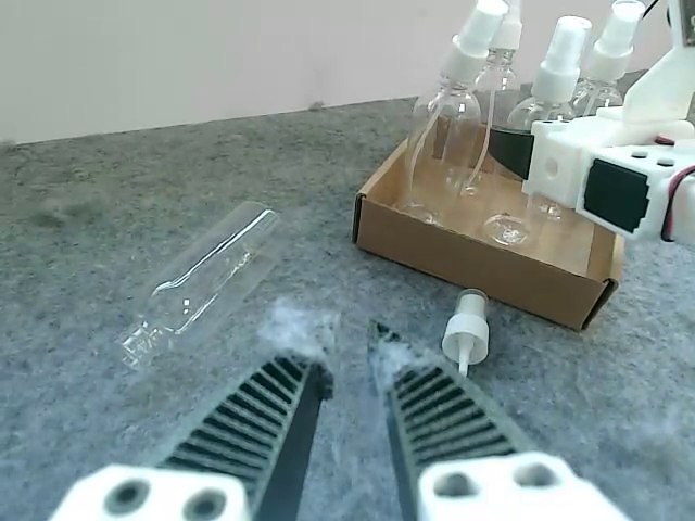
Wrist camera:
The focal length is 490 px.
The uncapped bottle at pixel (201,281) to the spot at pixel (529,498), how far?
~24.7 centimeters.
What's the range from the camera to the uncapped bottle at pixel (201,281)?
~29.1 centimeters.
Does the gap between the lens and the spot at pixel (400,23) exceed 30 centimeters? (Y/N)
Y.
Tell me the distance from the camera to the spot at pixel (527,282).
~28.1 centimeters.
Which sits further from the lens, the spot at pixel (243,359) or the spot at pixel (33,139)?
The spot at pixel (33,139).
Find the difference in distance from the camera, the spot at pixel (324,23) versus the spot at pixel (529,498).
~36.8 centimeters.
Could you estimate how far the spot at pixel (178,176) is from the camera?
~37.5 centimeters.
